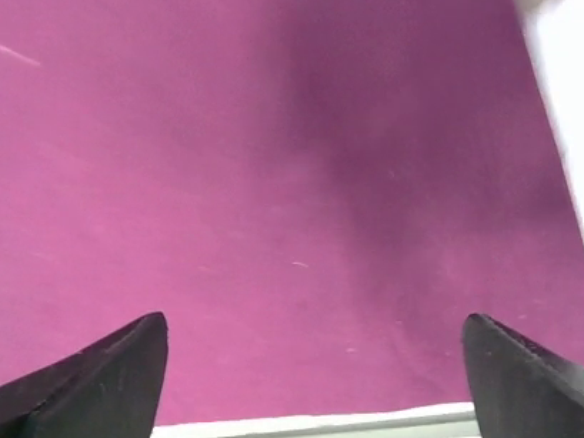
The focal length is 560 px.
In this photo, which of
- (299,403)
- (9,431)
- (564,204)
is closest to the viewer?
(9,431)

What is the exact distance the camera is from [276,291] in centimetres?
20.5

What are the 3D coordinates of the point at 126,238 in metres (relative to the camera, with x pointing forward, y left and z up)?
(0.208, 0.060, -0.008)

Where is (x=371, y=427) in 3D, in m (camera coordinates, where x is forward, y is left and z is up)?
(0.257, -0.038, -0.098)

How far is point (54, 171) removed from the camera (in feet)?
0.636

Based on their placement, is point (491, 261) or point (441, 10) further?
point (491, 261)

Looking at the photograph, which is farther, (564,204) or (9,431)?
(564,204)

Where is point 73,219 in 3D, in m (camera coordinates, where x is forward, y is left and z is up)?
(0.208, 0.079, 0.000)

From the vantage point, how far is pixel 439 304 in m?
0.188

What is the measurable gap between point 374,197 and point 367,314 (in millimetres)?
54

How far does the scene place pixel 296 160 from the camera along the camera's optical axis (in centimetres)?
16.4

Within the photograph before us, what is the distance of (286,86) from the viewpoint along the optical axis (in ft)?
0.491

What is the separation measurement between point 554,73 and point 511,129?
17 millimetres

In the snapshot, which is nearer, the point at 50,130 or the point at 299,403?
the point at 50,130

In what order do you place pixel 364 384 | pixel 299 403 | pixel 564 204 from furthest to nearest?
pixel 299 403 → pixel 364 384 → pixel 564 204

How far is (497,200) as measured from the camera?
0.508 ft

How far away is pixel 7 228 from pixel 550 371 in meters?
0.202

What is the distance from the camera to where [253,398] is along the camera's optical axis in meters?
0.263

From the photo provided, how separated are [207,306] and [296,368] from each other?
0.156ft

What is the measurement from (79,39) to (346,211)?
3.47 inches

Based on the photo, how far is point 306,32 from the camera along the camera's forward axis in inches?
5.45

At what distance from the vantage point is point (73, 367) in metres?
0.104
